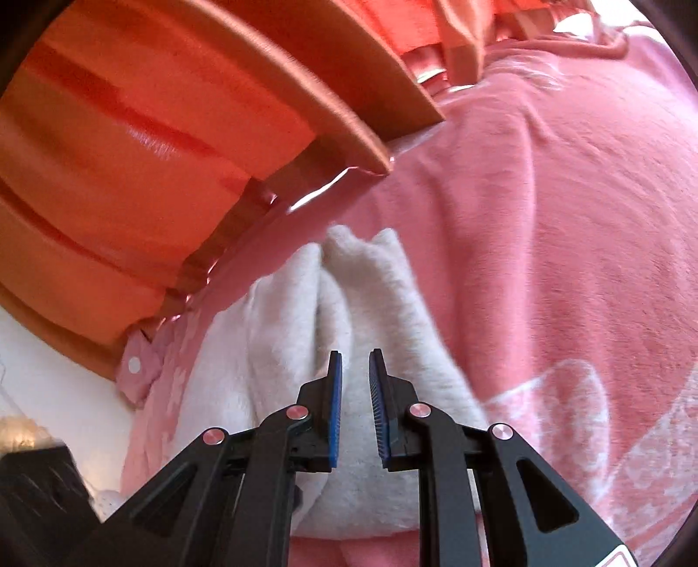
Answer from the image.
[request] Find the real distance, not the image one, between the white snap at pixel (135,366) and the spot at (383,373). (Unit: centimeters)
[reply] Measured in 3D, the distance from the white snap at pixel (135,366) to the spot at (383,373) is 69.6 centimeters.
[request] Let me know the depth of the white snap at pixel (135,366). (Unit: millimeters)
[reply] The camera is separated from the white snap at pixel (135,366) by 494 millimeters.
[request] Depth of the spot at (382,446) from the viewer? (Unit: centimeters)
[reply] The spot at (382,446) is at a depth of 7.0 centimeters.
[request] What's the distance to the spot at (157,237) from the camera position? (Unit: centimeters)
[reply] Looking through the camera, the spot at (157,237) is about 41.8 centimeters away.
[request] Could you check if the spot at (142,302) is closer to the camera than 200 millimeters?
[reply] No.
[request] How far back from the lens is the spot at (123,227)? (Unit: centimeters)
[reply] The distance between the lens and the spot at (123,227) is 35.8 centimeters.
